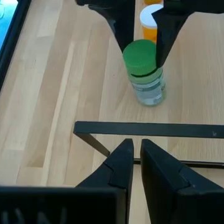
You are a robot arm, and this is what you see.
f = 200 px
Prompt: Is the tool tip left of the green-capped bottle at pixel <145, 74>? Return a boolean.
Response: true

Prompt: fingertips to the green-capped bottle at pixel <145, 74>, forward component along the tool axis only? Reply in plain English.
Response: 15 cm more.

